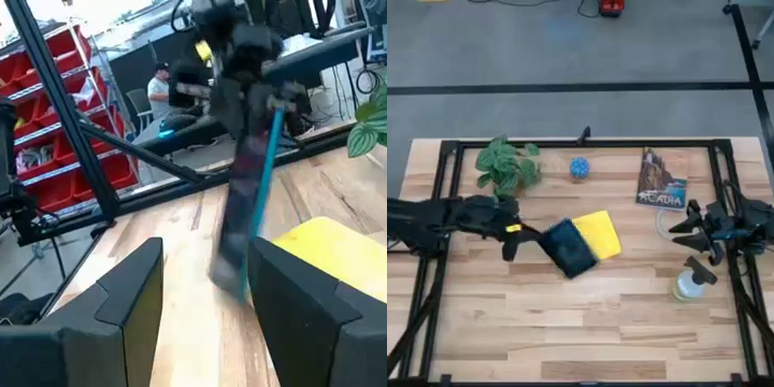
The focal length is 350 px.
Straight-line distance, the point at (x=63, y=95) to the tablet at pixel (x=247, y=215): 56 cm.
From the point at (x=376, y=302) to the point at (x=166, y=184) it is 80 cm.
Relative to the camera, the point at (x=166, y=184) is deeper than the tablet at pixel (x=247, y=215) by 49 cm.
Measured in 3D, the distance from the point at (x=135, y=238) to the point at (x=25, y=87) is 278 cm.
